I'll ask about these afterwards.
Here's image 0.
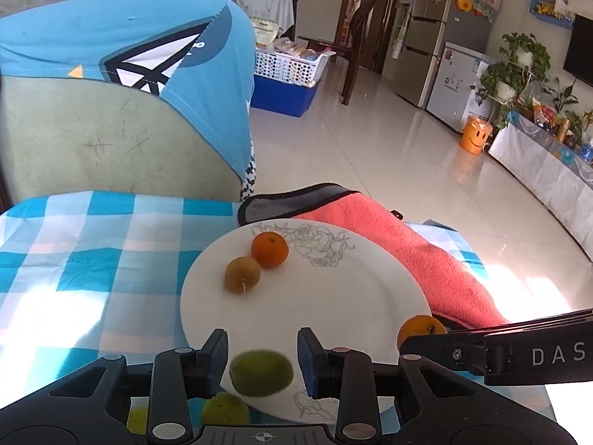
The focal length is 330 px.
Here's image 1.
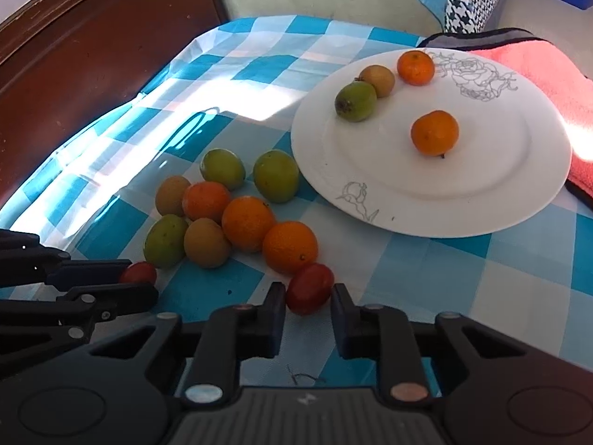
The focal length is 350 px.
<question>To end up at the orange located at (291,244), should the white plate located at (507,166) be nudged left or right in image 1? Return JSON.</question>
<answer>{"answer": "left"}</answer>
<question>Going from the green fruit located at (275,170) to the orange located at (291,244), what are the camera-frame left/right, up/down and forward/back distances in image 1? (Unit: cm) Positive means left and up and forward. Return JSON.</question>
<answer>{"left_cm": -1.1, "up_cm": -4.2, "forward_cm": -3.1}</answer>
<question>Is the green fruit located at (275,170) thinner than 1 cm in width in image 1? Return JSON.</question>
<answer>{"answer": false}</answer>
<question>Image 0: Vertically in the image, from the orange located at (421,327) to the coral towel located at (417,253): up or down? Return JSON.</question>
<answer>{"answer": "up"}</answer>
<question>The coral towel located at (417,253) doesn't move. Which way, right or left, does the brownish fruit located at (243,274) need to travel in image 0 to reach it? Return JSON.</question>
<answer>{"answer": "right"}</answer>
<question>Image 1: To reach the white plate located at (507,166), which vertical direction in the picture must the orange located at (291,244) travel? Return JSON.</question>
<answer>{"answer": "up"}</answer>
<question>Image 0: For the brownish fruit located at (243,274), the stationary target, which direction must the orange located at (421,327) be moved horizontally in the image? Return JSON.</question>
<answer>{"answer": "left"}</answer>
